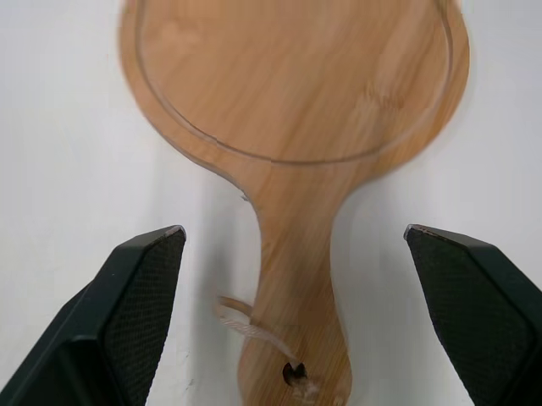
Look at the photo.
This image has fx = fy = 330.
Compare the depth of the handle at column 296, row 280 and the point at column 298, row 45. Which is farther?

The point at column 298, row 45.

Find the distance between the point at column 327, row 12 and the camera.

16.6 cm.

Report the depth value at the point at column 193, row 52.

15.5 cm.

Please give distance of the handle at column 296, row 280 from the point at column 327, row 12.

13.4 cm.

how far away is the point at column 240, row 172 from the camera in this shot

13.4 cm.

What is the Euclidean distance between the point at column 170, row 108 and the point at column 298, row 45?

6.9 cm.

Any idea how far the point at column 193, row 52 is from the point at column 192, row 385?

14.2 cm.

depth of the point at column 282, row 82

15.4 cm.

